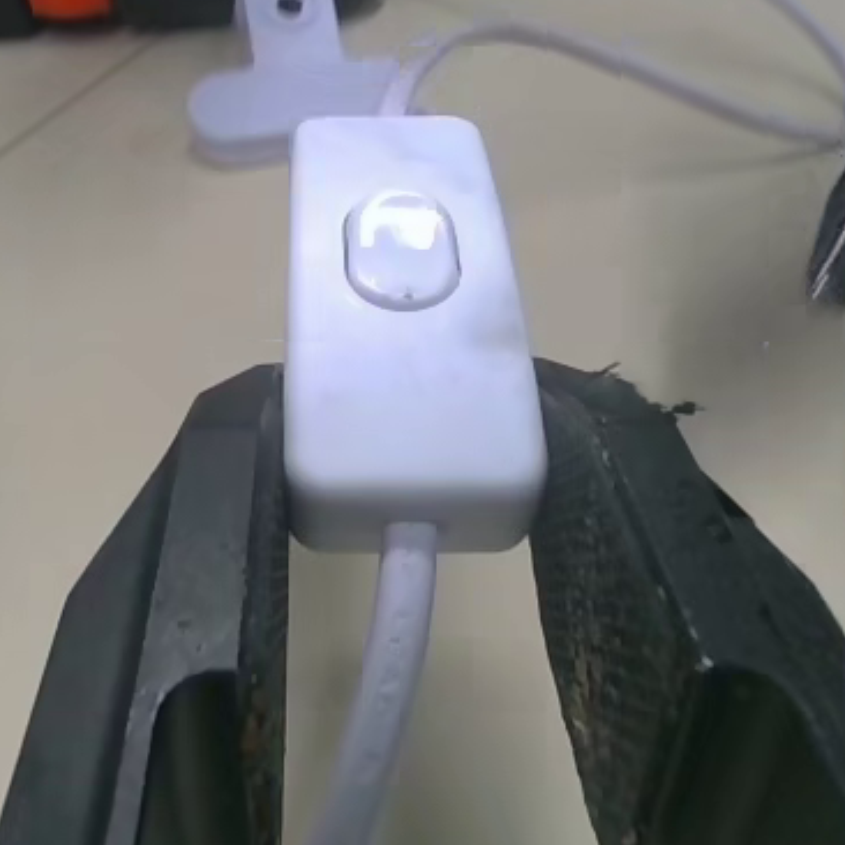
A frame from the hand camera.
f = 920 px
Operator: Judging by the image, how wide do you think the small white oblong inline switch at (400, 234) is in cm? Roughly is fine. Tell me briefly.
Robot: About 1 centimetre across.
Operator: Camera distance of the small white oblong inline switch at (400, 234) in cm? Roughly is fine. Tell me briefly.
Robot: 9 centimetres or so.
